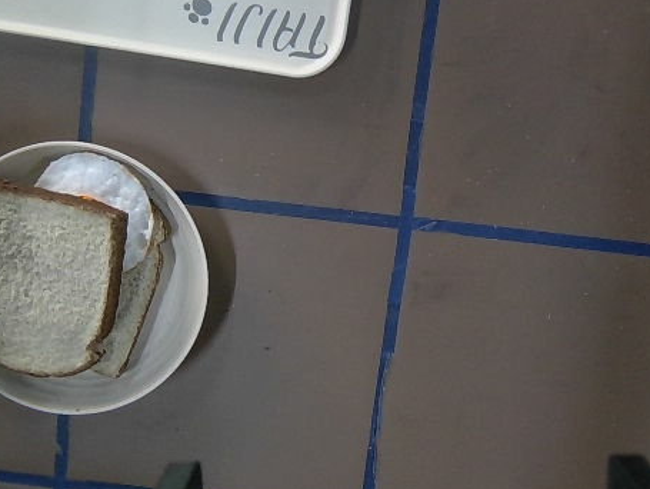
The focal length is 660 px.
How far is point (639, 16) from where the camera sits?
463mm

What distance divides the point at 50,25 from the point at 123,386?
271 mm

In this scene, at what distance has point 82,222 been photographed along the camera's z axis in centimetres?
46.7

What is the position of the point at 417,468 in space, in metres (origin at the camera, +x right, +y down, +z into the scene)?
(0.072, 0.174, 0.518)

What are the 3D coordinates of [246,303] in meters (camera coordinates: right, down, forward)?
(-0.059, 0.045, 0.507)

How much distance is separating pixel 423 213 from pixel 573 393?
7.15 inches

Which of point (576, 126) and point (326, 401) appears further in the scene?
point (326, 401)

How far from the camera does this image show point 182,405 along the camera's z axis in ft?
1.708

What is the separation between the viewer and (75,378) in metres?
0.520

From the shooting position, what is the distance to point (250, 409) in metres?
0.518

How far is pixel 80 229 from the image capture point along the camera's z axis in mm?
469

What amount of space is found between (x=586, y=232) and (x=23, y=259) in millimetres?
410

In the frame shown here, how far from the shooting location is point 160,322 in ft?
1.672

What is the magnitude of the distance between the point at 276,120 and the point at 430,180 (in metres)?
0.121

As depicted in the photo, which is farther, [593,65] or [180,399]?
[180,399]

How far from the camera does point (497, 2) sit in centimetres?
46.6

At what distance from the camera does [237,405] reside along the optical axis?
20.39 inches

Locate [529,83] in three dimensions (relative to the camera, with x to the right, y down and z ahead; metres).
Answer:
(0.148, -0.116, 0.473)

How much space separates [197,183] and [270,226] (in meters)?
0.063
